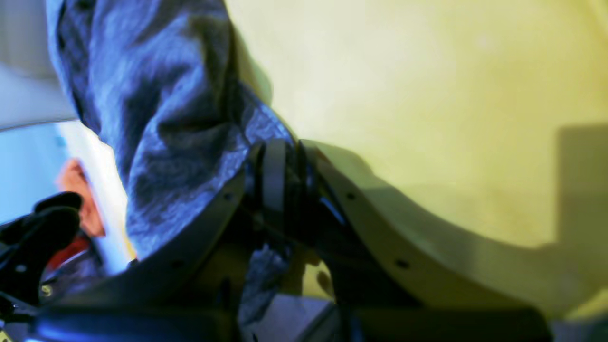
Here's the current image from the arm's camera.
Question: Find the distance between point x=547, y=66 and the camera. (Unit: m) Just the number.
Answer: 0.07

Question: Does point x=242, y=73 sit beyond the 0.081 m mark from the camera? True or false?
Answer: true

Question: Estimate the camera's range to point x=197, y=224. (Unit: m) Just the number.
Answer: 0.07

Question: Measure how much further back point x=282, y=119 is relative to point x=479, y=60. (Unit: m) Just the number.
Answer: 0.06

